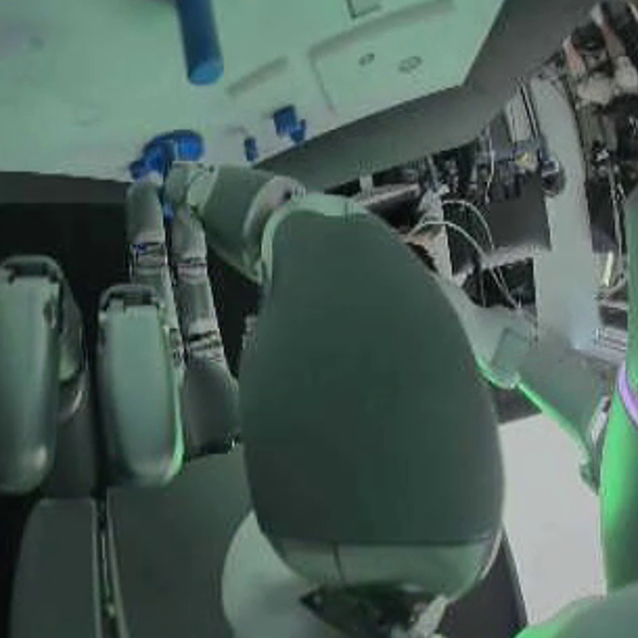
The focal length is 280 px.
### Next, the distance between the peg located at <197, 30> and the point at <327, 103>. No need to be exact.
192 millimeters.

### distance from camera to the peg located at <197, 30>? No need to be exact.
76 millimeters.

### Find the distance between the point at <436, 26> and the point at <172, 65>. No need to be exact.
185 millimeters.

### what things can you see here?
a robot hand, a pale panel, blue pieces, cables and cluttered equipment

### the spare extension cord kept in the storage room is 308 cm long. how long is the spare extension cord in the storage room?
the spare extension cord is 308 cm long.

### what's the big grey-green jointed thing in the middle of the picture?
a robot hand

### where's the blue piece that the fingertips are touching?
it's at the lower edge of the pale panel, between the robot's fingertips.

